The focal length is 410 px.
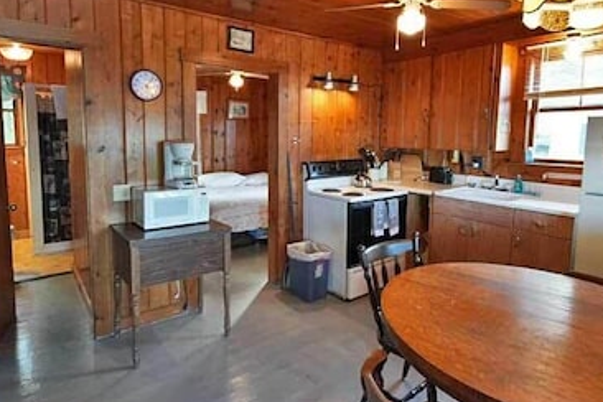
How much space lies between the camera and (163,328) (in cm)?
313

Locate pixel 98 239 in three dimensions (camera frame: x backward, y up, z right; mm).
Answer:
(-2924, -262, -1430)

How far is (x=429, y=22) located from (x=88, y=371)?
11.7ft

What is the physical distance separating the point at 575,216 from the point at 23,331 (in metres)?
3.94

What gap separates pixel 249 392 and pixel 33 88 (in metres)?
4.17

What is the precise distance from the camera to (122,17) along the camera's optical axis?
2.75 meters

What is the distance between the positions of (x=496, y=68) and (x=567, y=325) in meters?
2.64

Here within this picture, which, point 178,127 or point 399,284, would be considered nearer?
point 399,284

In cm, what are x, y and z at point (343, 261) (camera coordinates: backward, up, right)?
(-360, -50, 36)

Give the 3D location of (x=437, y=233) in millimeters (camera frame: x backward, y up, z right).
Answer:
(-3735, -273, 1210)

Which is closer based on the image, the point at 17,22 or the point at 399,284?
the point at 399,284

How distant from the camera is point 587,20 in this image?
5.06 ft

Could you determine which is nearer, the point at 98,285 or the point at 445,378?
the point at 445,378

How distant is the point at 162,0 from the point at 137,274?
188 cm

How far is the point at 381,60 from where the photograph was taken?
4.44 m

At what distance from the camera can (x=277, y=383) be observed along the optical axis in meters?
2.48

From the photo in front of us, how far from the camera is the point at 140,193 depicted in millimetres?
2819

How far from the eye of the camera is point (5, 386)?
2414 millimetres

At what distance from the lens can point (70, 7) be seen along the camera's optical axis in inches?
100

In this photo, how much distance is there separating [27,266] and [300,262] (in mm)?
3045

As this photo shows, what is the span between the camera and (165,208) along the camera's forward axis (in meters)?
2.84

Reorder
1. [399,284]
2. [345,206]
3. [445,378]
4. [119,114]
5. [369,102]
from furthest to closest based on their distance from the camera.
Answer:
1. [369,102]
2. [345,206]
3. [119,114]
4. [399,284]
5. [445,378]

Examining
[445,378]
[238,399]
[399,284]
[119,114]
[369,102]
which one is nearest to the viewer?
[445,378]
